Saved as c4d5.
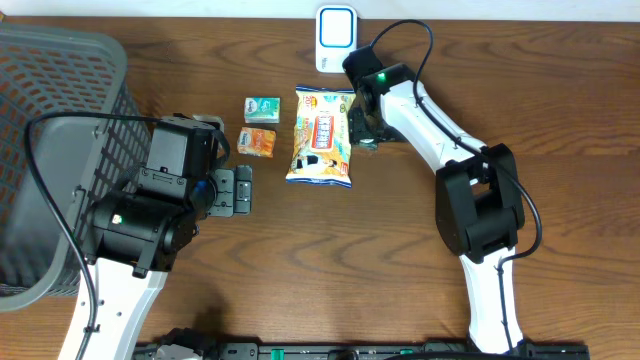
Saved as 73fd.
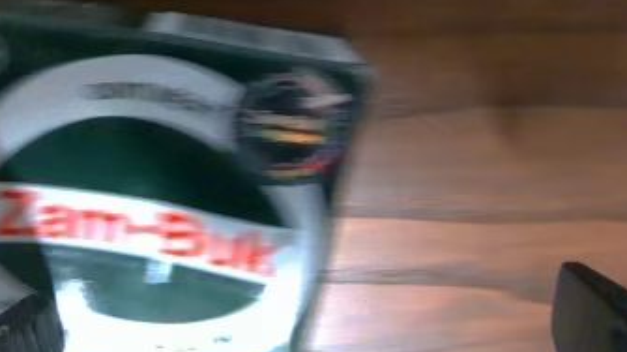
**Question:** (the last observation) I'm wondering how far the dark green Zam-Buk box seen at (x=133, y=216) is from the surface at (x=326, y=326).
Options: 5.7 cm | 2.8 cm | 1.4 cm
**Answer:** 5.7 cm

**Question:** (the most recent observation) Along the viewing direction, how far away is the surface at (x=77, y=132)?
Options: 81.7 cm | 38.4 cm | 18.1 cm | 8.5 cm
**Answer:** 8.5 cm

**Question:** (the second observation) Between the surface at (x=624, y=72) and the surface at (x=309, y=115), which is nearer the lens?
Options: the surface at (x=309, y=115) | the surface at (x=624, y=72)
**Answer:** the surface at (x=309, y=115)

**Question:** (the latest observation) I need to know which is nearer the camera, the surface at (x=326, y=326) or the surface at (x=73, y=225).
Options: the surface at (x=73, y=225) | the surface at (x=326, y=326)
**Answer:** the surface at (x=73, y=225)

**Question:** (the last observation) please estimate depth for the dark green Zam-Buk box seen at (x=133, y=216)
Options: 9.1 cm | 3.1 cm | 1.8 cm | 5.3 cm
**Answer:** 9.1 cm

